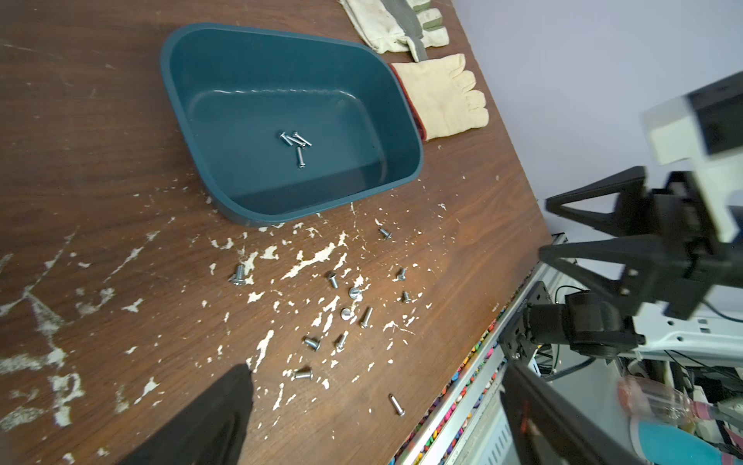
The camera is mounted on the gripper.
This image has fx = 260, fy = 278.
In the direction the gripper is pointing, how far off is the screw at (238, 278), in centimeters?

~12.8 cm

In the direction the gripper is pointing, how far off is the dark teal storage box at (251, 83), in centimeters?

~25.2 cm

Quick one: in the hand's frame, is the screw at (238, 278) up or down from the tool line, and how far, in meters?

Down 0.054 m

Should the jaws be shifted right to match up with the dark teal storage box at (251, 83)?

No

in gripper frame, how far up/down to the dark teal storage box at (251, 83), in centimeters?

Up 9.3 cm

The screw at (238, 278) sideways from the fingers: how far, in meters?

Left 0.122 m

